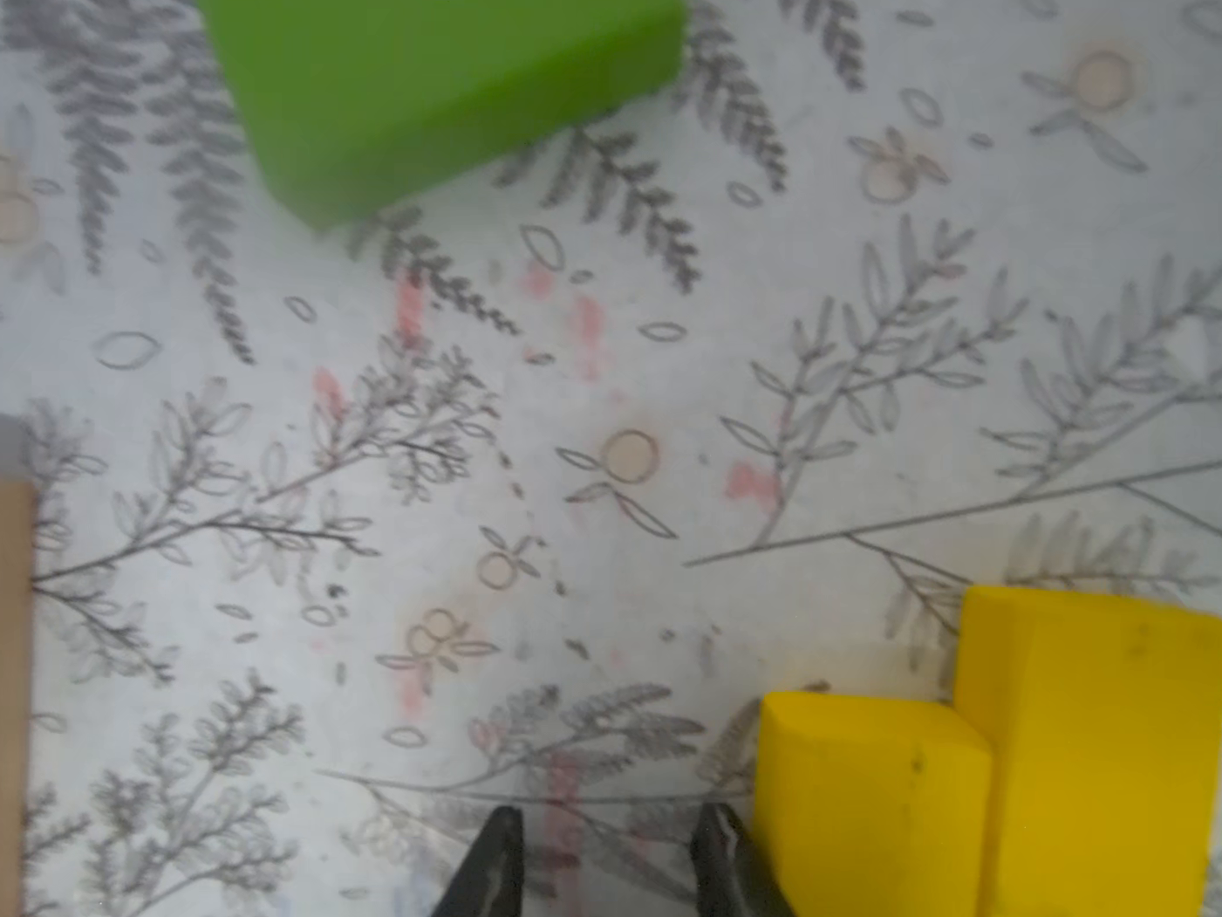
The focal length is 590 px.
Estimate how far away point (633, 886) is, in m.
0.099
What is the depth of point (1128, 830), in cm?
7.9
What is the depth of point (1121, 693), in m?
0.079
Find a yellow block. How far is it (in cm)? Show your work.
Location: (870, 770)
Opposite edges: (765, 853), (979, 871)
Apparent size = √((979 − 765)² + (871 − 853)²) = 215 px
Physical size ≈ 2.9 cm
Distance = focal length × physical size / apparent size = 590 × 2.9 / 215 = 8.0 cm
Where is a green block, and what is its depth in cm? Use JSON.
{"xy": [387, 79], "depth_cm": 7.9}
